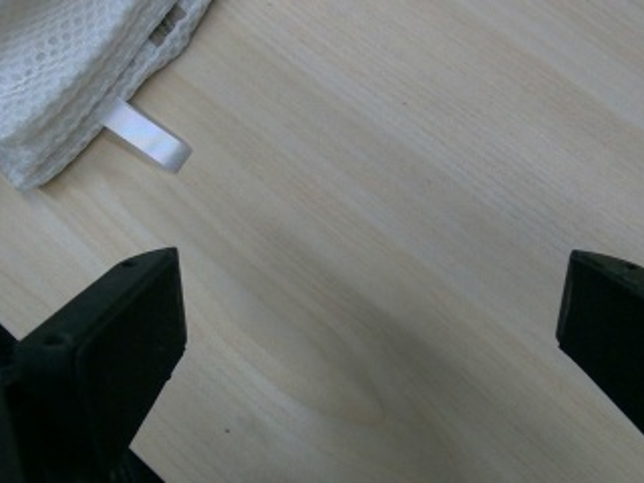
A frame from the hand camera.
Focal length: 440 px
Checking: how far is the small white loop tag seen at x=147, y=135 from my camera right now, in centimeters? Approximately 15.4 centimeters
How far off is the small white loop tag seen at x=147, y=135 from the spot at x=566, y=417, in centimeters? Approximately 16.6 centimeters
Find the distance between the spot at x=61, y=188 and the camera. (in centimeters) Approximately 15.9 centimeters
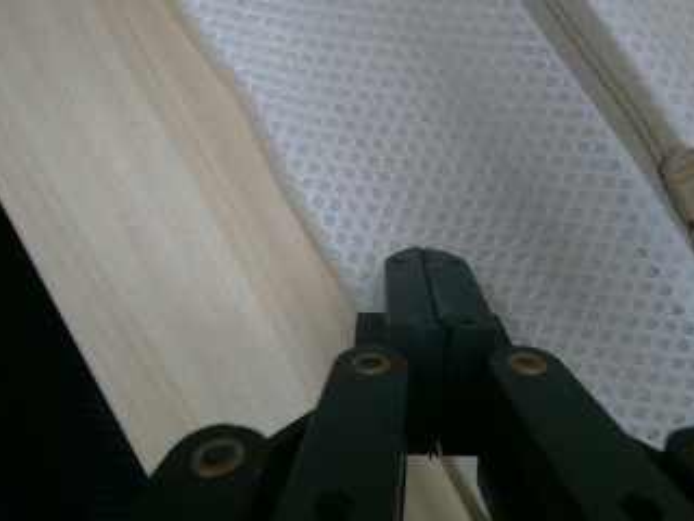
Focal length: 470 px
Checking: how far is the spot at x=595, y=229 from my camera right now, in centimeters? Approximately 10.8 centimeters
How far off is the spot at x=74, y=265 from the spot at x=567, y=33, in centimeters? Approximately 13.5 centimeters
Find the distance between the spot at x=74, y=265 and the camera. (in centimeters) Approximately 12.0 centimeters
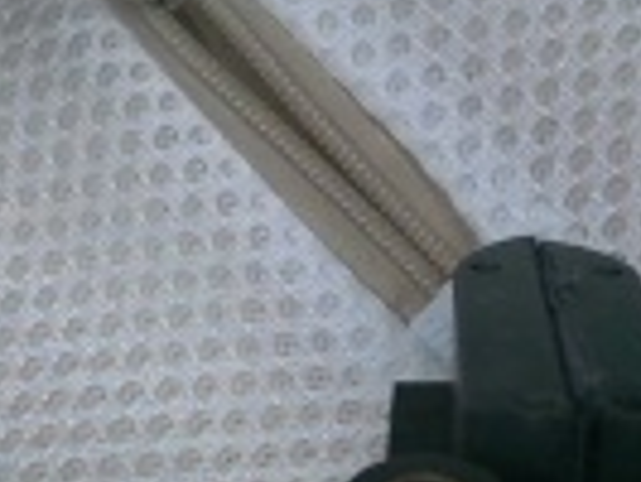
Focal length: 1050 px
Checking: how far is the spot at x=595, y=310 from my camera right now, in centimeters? Approximately 8.0 centimeters
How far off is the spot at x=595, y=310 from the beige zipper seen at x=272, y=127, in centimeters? Approximately 5.1 centimeters
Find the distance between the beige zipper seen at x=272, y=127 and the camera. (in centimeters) Approximately 12.0 centimeters
